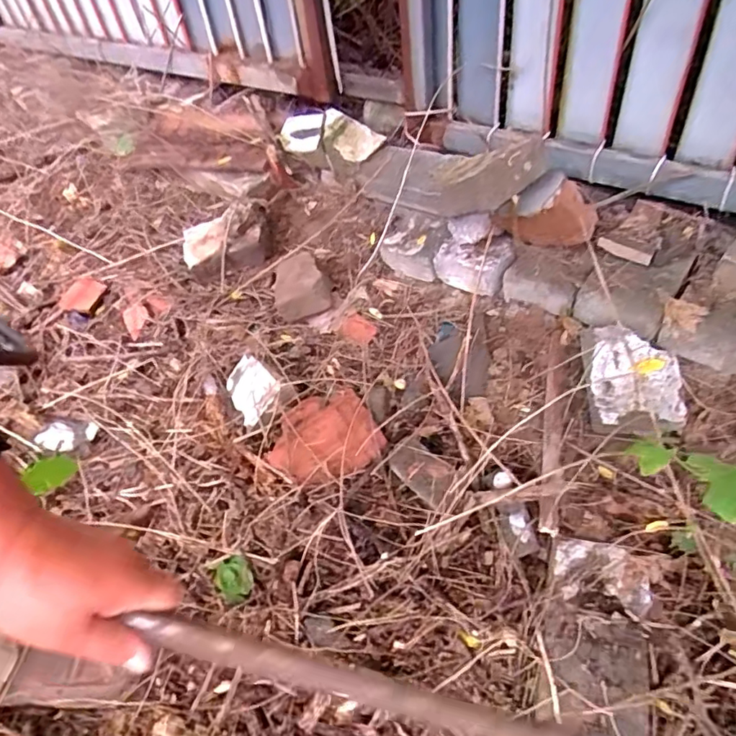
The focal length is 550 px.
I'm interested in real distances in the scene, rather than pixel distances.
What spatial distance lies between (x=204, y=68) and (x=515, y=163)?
3.389 ft

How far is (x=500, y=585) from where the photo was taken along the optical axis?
71.9cm

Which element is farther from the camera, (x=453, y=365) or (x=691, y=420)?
(x=453, y=365)

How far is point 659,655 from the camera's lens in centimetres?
64.2

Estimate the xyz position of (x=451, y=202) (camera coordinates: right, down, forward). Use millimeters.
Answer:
(128, -255, 846)

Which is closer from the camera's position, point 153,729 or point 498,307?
point 153,729

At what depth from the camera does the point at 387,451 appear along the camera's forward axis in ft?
2.71

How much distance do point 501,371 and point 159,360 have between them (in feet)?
2.11

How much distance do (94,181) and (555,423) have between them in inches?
47.79

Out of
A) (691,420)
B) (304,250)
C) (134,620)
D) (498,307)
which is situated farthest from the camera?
(304,250)

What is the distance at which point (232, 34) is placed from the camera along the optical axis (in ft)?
4.36

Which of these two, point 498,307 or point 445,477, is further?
point 498,307

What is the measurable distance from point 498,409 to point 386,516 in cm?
23.2

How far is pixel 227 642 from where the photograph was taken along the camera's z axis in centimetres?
37.6

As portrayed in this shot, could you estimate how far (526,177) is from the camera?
0.74m

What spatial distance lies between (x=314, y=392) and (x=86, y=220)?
81.9 cm

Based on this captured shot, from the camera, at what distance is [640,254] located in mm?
799

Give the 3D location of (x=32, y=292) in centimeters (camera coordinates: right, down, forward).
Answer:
(-74.1, -16.8, 121.3)

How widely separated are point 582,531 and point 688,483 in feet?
0.47

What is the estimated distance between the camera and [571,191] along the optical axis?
77.6 cm

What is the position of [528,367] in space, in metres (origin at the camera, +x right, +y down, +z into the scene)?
(0.245, -0.001, 0.837)

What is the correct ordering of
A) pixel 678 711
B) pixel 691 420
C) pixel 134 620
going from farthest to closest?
1. pixel 691 420
2. pixel 678 711
3. pixel 134 620

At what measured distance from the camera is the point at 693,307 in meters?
0.73
